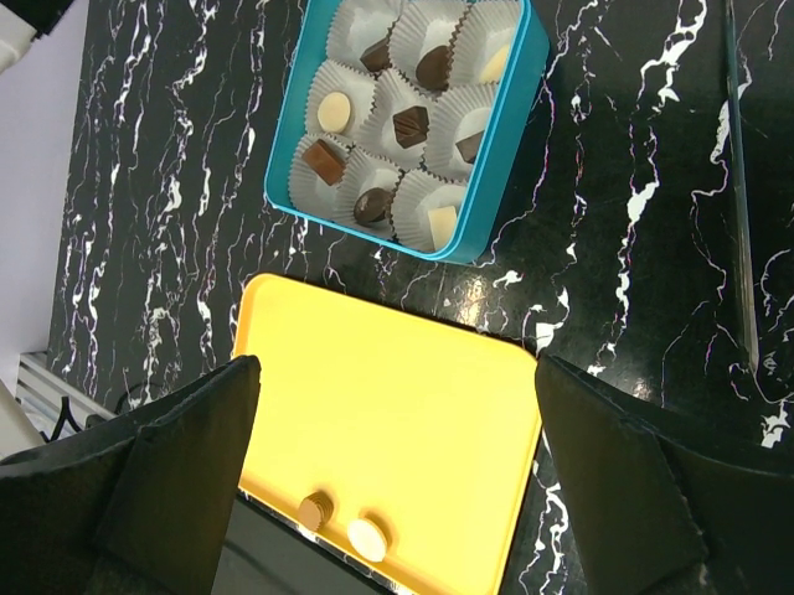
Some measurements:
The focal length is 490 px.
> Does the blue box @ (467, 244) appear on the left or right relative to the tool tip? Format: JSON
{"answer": "right"}
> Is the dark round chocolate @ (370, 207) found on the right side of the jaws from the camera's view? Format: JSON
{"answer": false}
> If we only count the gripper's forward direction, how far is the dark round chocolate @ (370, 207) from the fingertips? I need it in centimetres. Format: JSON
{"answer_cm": 23.6}
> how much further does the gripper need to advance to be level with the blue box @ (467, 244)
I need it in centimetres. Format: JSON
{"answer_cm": 16.9}
